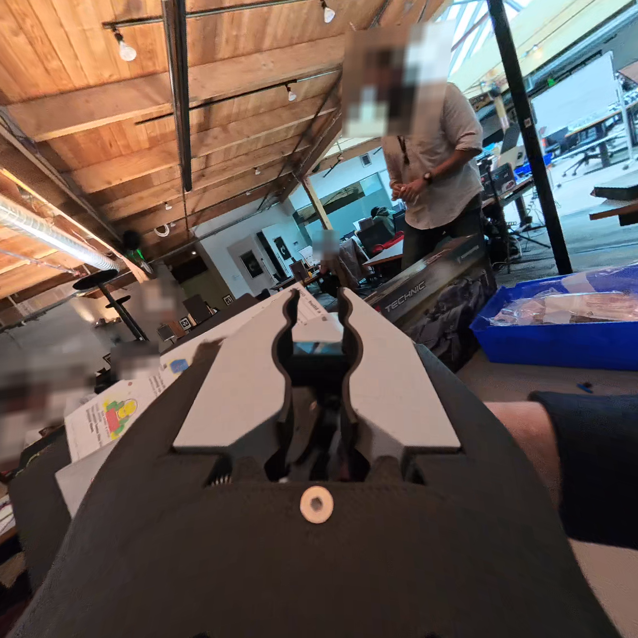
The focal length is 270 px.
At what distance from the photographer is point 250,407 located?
0.072 metres

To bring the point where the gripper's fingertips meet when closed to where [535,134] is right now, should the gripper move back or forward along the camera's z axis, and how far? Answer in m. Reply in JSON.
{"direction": "forward", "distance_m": 1.004}

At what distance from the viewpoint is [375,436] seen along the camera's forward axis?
67 millimetres

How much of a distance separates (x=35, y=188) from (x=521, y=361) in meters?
3.074

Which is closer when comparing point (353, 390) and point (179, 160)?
point (353, 390)

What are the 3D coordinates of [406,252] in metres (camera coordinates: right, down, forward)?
(0.557, -0.424, 1.704)

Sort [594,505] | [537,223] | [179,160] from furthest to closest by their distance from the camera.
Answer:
[179,160]
[537,223]
[594,505]

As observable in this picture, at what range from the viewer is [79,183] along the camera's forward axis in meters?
3.535

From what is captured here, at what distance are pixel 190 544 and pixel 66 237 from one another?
4.826m

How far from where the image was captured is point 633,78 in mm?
1294

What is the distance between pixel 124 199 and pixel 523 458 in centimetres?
621.2

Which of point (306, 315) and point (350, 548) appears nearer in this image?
point (350, 548)

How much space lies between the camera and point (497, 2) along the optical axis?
102.6cm

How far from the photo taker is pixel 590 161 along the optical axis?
459.6 centimetres

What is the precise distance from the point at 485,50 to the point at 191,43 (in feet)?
15.853

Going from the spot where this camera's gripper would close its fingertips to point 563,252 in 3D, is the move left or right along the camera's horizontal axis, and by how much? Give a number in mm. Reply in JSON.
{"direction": "right", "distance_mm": 1165}

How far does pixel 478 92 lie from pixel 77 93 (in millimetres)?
6081

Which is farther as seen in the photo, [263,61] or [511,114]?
[511,114]

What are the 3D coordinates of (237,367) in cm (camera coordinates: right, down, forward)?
(-2.6, 1.5, 8.4)

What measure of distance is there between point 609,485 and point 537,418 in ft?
0.141

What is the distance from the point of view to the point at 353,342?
0.324ft

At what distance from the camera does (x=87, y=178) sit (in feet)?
11.702

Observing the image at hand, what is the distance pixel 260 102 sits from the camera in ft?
13.742

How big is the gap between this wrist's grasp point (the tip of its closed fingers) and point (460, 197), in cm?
153.3

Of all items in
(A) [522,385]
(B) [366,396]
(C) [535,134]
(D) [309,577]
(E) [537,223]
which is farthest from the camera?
(E) [537,223]

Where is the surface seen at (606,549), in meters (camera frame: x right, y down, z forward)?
(0.302, 0.242, 0.281)

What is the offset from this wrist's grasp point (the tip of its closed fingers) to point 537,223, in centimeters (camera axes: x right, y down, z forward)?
(264.2, -114.1, 309.0)
